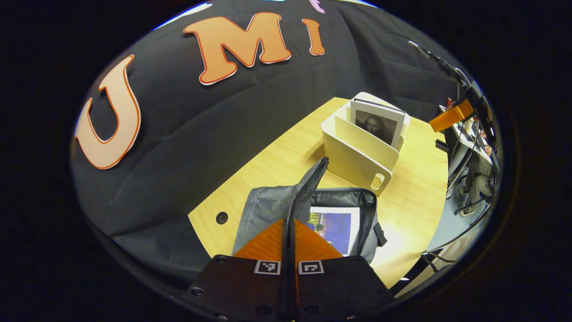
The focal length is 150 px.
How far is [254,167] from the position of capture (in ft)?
1.904

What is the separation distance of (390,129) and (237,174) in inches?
23.12

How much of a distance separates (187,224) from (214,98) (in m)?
0.600

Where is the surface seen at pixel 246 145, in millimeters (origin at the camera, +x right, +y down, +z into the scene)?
(-156, -81, 547)

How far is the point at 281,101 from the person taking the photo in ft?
1.793

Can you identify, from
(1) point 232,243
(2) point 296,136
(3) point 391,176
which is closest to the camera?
(3) point 391,176

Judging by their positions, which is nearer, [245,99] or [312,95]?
[245,99]

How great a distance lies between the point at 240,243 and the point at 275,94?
0.599 m

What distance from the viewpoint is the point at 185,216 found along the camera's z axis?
1.549 feet

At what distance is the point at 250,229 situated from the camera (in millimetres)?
369

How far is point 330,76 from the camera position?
0.668 meters

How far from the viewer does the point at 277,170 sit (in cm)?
54.5

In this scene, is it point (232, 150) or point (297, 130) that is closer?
point (232, 150)

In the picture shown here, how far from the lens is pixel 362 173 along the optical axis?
14.31 inches

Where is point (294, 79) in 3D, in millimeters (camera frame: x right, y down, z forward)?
(41, -416, 521)

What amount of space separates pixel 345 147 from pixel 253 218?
347 millimetres

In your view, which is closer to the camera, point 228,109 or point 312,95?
point 228,109

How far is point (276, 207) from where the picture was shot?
39.9 cm

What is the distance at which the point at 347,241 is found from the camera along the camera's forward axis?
29.5cm

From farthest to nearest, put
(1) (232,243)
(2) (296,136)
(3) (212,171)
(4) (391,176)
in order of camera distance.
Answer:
(2) (296,136)
(3) (212,171)
(1) (232,243)
(4) (391,176)

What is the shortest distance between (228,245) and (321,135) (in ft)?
2.037

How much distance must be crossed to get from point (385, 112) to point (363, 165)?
17.6 centimetres

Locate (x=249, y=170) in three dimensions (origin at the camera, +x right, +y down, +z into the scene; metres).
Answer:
(-0.150, 0.033, 0.577)
